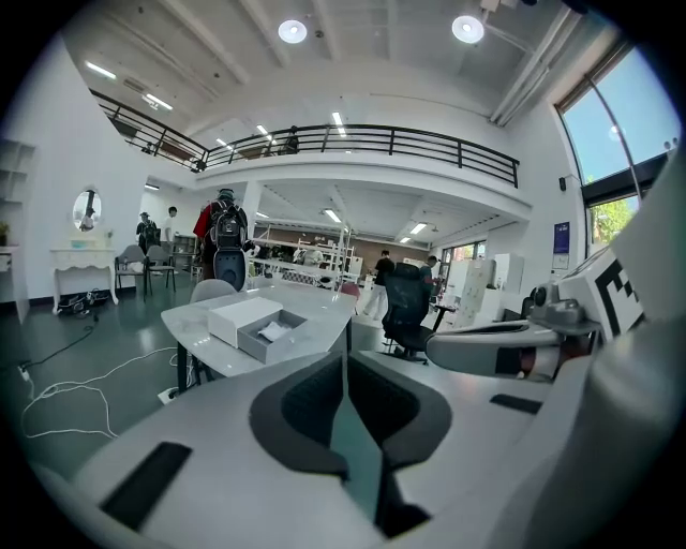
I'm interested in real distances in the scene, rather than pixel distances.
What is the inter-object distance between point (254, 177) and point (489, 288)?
5.310m

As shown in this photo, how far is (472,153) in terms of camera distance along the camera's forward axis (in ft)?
7.318

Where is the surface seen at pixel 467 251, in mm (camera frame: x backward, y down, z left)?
(-4629, -784, -4176)

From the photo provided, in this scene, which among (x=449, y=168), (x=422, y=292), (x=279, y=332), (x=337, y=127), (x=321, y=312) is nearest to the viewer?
(x=279, y=332)

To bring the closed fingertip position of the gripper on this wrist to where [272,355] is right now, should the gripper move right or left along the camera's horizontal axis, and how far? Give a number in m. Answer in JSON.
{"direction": "left", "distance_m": 0.207}

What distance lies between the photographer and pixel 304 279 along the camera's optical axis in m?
3.946

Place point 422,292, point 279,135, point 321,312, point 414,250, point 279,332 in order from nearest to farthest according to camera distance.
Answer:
point 279,332 < point 321,312 < point 422,292 < point 279,135 < point 414,250

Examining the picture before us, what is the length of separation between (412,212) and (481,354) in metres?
4.834

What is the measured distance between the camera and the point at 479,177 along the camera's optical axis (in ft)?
6.638

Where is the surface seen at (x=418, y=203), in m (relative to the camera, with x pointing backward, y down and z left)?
(-3.399, -1.671, -1.753)

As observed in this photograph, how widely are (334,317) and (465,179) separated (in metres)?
3.007

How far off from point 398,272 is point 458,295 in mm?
4121

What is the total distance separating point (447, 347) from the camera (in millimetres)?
111

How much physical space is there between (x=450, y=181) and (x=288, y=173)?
292.9 centimetres

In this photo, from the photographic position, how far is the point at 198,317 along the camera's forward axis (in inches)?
20.16

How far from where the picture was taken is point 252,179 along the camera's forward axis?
292.6cm

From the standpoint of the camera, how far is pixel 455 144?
227.2 cm

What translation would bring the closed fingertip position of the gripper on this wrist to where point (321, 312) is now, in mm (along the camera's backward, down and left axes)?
(-769, 157, 131)

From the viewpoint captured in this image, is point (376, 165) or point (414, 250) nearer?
point (376, 165)

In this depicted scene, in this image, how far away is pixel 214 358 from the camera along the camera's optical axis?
34.4 cm

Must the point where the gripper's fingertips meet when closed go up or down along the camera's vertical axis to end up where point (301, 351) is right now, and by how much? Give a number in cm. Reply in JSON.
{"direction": "down", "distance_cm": 19.6}

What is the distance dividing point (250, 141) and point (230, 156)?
2.186ft

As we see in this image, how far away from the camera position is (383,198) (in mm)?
3737

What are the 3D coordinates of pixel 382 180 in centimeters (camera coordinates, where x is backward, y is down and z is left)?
(-242.8, -156.3, -64.4)

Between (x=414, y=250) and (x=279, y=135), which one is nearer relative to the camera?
(x=279, y=135)

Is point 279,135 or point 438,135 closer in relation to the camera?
point 438,135

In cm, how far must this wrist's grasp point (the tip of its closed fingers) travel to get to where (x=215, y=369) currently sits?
42.5
